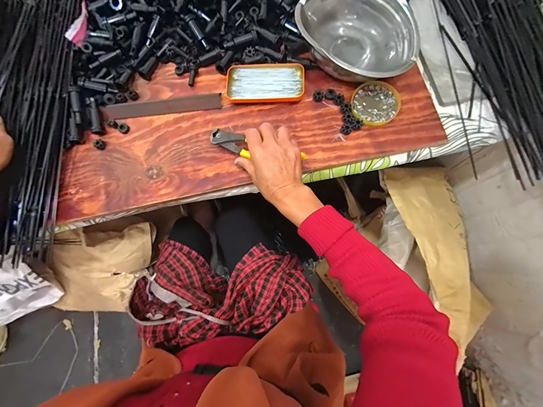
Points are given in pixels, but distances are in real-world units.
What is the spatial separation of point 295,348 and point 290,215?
248mm

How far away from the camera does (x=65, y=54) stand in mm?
507

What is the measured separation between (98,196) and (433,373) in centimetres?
53.8

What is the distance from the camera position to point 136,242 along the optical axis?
764mm

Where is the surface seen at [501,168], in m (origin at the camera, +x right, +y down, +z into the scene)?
(0.551, -0.084, 0.607)

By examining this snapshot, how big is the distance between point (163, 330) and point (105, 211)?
0.836 feet

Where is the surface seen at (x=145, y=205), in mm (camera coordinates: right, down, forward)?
(-227, 4, 459)

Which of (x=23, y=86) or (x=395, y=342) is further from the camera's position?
(x=23, y=86)

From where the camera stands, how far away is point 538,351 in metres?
0.612

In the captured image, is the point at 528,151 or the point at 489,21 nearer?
the point at 528,151

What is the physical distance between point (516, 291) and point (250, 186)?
72.9 cm

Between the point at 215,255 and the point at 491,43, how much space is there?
3.653 feet

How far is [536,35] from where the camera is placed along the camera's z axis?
0.439 m

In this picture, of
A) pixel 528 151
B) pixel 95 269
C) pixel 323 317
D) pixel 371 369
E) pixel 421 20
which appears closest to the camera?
pixel 371 369

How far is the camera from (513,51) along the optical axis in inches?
17.47

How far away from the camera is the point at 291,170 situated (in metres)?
0.378

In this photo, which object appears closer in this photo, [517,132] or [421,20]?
[517,132]

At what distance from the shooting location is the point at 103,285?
34.20 inches

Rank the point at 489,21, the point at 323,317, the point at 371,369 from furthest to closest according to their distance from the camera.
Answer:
the point at 323,317
the point at 489,21
the point at 371,369

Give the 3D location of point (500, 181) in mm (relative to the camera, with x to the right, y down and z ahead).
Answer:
(554, -53, 613)

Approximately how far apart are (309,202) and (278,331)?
243 millimetres

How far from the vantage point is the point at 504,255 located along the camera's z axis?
0.650m

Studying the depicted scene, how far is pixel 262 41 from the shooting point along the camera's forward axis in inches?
19.95
